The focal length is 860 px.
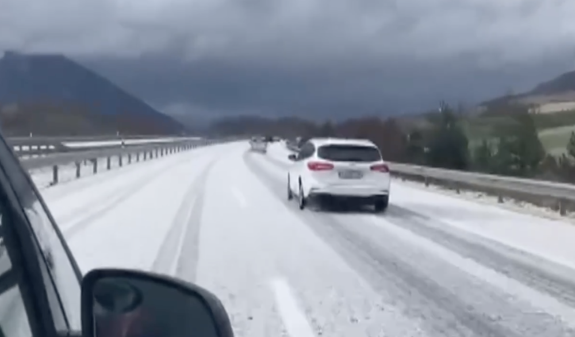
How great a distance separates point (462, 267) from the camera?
1133 cm

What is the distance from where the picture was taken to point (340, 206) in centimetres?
2116

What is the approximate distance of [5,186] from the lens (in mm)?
2227

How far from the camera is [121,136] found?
7500cm

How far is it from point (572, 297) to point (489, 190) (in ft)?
60.2

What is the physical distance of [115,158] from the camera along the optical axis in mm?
50594

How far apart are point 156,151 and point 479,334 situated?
53884mm

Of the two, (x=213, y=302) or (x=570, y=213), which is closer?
(x=213, y=302)

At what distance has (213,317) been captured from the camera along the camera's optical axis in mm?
2195

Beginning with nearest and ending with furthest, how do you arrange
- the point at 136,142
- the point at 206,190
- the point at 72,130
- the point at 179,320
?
the point at 179,320 → the point at 206,190 → the point at 72,130 → the point at 136,142

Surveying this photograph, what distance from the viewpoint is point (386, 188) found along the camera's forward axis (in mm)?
19406

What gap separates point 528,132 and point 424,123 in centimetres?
768

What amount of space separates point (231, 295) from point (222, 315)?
685 cm

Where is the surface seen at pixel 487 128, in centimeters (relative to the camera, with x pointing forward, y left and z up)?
(5912, -1369, 276)

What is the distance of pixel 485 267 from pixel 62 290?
9.45 meters

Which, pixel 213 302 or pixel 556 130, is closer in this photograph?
pixel 213 302

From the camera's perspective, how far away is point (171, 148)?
73.7m

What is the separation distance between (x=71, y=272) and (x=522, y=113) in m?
51.9

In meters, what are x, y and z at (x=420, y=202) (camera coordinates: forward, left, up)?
(22.69, -3.50, -0.89)

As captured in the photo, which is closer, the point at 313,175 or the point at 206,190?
the point at 313,175

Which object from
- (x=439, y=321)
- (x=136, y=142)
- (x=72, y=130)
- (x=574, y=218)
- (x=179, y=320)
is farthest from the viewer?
(x=136, y=142)

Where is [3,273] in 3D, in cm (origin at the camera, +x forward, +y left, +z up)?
(229, 75, -28)

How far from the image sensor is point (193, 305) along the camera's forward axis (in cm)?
222
